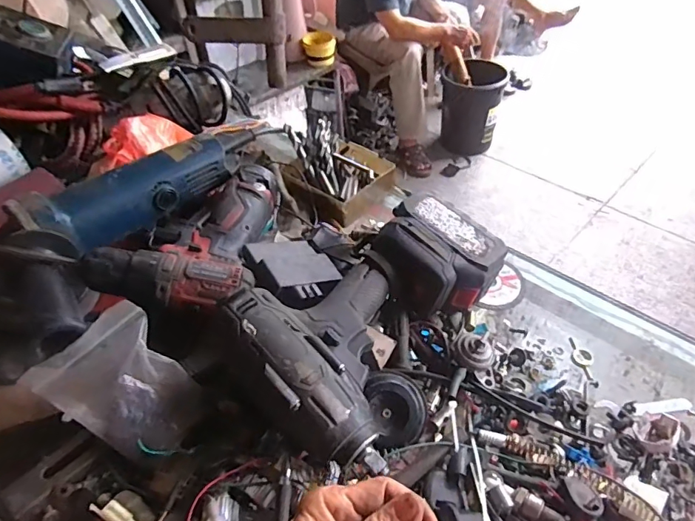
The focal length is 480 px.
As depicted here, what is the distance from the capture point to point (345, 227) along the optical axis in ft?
1.915

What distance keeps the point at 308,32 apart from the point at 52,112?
1515 millimetres

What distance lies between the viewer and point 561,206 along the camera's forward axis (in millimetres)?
2152

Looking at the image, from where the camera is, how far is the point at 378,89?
260.4 cm

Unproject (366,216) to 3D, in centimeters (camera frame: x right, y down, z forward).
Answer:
(2.4, -5.2, 61.0)

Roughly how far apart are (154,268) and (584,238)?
6.560 ft

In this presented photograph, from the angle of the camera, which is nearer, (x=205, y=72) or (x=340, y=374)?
(x=340, y=374)

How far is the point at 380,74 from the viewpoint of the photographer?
2.328 m

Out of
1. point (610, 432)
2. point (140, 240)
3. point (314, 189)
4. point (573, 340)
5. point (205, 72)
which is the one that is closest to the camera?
point (610, 432)

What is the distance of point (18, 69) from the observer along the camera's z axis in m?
0.658

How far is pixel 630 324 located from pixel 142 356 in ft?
1.504

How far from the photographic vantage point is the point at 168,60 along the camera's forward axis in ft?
2.233

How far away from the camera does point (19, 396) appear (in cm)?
41.9

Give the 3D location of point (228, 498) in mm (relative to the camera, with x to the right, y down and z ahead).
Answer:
(-90, 181, 346)

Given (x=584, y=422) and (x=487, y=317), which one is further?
(x=487, y=317)

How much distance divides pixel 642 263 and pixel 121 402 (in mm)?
2102

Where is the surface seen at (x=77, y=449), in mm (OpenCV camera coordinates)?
(-218, 155, 381)

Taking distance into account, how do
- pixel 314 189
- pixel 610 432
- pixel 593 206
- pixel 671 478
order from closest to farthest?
pixel 671 478
pixel 610 432
pixel 314 189
pixel 593 206

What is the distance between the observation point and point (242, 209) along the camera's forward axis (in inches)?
19.60

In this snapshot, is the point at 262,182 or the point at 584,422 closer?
the point at 584,422

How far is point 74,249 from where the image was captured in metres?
0.459

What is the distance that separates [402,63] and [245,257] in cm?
193.3

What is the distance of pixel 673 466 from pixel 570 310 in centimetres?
17.4
